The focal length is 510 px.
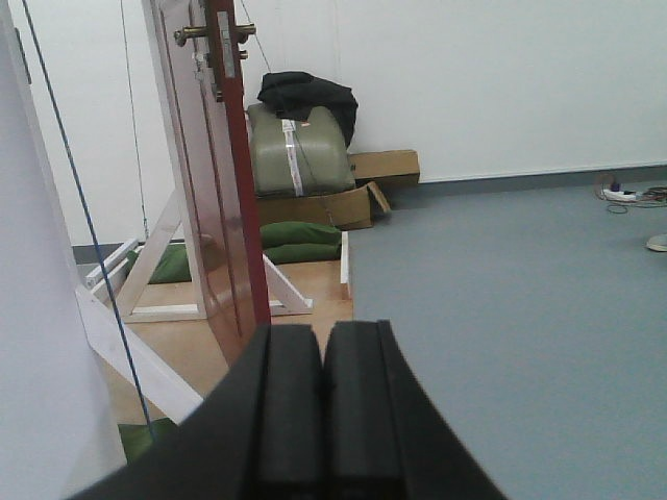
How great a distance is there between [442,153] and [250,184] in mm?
2575

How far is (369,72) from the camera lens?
3.326m

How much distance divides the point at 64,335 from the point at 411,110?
2.792m

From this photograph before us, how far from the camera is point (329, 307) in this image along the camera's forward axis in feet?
7.033

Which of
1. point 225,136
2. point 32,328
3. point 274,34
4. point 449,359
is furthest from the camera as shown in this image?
point 274,34

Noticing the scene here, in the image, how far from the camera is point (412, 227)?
3010 mm

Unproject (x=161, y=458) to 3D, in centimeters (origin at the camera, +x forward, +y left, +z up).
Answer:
(7.5, 2.3, -3.4)

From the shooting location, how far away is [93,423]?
110.3 centimetres

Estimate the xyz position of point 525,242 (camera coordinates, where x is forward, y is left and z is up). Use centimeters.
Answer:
(265.0, -104.3, -7.6)

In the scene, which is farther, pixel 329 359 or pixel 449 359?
pixel 449 359

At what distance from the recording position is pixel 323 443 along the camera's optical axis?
83 millimetres

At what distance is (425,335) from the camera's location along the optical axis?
1896 millimetres

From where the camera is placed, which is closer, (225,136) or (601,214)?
(225,136)

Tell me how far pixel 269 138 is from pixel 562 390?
2048 mm

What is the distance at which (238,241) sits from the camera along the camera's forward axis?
1.222 meters

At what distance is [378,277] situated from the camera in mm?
2400

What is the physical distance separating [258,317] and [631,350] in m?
1.279

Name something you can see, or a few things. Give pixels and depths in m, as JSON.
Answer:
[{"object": "brown door", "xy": [214, 208], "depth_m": 1.441}]
